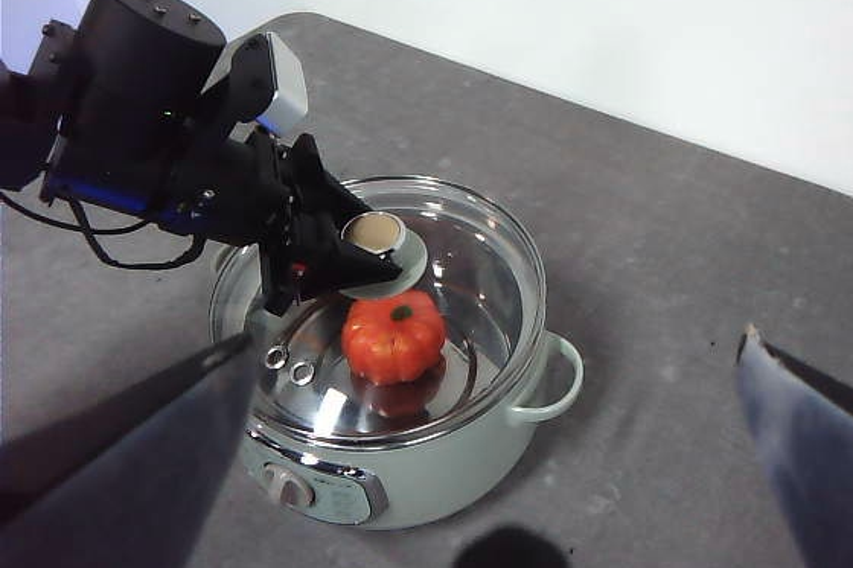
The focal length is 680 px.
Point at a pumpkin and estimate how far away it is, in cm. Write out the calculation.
Position in the image: (393, 334)
Endpoints: (343, 349), (445, 329)
Size in pixels = √((445 - 343)² + (349 - 329)²) = 104 px
Real size ≈ 8.0 cm
Distance from the camera = focal length × real size / size in pixels = 680 × 8.0 / 104 = 52.3 cm
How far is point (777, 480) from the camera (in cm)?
11.6
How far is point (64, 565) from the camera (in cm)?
7.8
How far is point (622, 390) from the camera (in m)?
0.615
